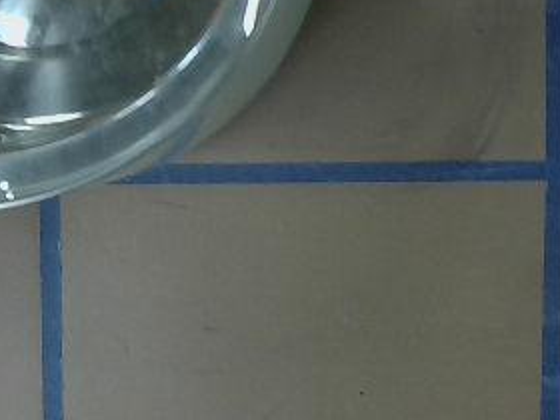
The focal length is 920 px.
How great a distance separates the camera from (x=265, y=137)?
444mm

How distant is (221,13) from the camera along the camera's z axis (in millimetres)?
312

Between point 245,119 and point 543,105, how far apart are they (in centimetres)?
14.3

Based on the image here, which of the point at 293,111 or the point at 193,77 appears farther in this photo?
the point at 293,111

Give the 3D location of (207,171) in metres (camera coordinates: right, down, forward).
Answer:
(-0.035, -0.019, 0.449)

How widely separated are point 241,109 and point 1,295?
0.518ft

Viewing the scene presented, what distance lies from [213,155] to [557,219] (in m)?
0.169

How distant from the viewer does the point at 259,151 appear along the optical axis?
0.446 metres

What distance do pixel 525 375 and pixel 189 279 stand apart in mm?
170

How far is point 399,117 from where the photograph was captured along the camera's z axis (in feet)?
1.441

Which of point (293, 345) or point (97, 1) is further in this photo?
point (293, 345)

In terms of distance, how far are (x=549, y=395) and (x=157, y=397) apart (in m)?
0.192

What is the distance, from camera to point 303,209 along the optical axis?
448 mm

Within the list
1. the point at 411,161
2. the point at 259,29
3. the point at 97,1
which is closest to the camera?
the point at 259,29

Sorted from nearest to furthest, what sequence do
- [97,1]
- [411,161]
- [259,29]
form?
[259,29] → [97,1] → [411,161]

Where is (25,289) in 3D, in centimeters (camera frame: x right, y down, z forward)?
(-12.4, 3.8, 46.2)

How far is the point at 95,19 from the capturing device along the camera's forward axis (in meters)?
0.388

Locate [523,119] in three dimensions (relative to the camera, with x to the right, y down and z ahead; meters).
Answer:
(0.116, -0.043, 0.436)

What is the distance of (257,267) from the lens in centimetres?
45.4

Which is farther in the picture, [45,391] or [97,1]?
[45,391]

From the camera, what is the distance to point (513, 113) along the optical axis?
43.6 cm

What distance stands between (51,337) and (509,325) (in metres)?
0.224

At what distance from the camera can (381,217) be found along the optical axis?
44.7 centimetres
